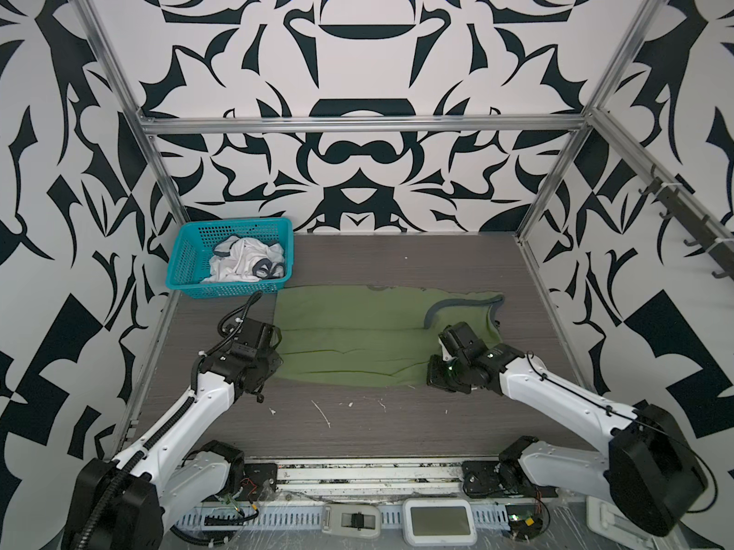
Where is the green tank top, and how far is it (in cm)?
(343, 335), 96.2 cm
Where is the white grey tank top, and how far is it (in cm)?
(234, 258), 103.5 cm
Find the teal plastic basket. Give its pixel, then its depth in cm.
(219, 259), 107.7 cm
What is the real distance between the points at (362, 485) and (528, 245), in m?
0.987
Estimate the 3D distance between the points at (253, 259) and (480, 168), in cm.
74.3
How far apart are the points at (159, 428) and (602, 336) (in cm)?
100.8
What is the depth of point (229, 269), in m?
1.001
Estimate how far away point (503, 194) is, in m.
1.161
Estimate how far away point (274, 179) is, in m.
1.116
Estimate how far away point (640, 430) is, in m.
0.457
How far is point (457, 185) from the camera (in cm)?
114.6
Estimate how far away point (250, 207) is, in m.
1.189
